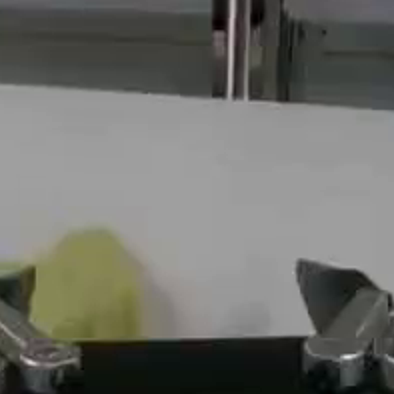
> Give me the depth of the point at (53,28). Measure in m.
1.25 m
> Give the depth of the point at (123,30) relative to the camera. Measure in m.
1.23 m
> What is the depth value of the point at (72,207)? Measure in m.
0.30 m
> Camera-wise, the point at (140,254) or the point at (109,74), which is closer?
the point at (140,254)
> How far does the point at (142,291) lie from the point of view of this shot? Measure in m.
0.25 m
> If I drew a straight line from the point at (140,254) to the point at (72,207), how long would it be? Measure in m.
0.05 m
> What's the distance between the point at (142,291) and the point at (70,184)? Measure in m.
0.08 m
